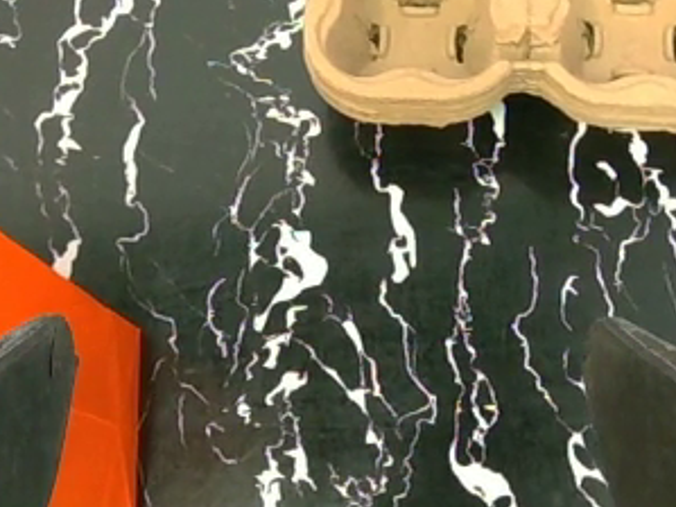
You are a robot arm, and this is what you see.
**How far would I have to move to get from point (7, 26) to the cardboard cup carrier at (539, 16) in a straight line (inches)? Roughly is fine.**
Around 12 inches

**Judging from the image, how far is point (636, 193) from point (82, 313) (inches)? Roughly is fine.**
Around 11 inches

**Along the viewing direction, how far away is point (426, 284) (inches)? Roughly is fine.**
Around 18 inches

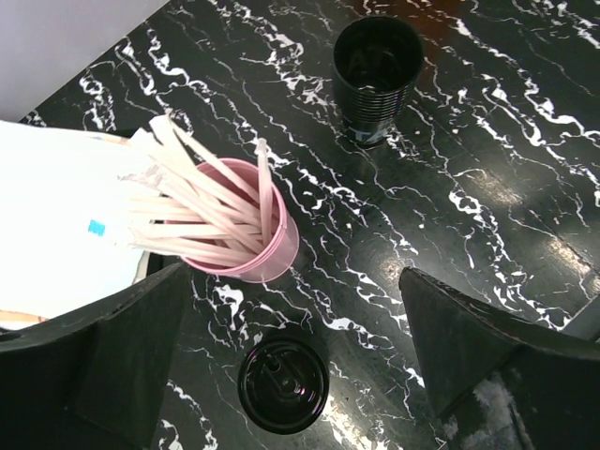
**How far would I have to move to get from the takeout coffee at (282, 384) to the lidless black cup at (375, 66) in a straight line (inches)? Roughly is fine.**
Around 14 inches

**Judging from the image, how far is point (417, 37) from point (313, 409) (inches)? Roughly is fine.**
Around 15 inches

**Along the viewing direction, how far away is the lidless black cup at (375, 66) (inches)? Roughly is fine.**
Around 16 inches

